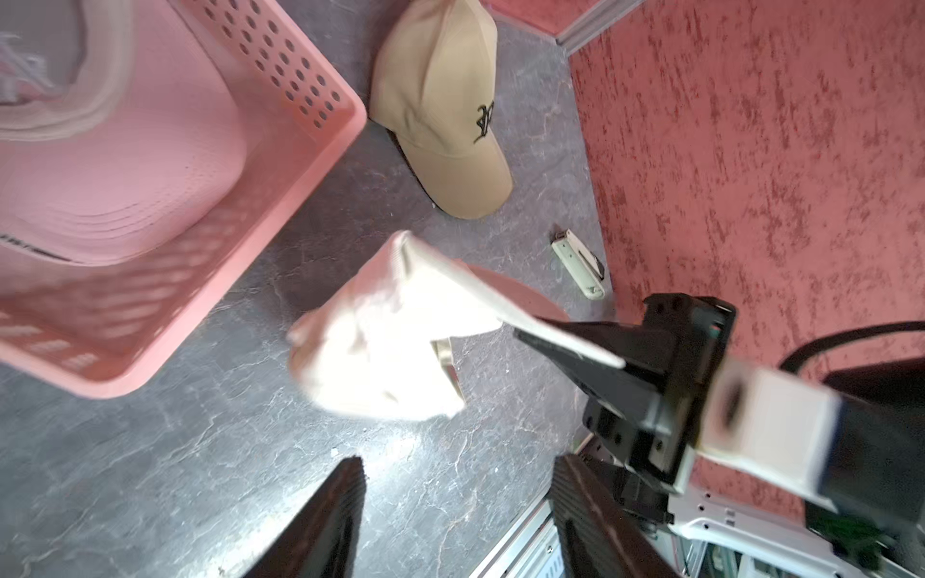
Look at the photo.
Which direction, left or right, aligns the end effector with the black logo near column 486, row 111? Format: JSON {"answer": "right"}
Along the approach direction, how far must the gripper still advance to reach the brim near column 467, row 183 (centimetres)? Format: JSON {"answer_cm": 38.3}
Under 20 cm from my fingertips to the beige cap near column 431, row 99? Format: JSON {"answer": false}
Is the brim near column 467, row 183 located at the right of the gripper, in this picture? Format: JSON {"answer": true}
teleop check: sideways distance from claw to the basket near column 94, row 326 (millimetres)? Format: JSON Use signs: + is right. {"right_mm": -247}
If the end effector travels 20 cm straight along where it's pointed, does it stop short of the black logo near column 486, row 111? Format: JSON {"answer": true}
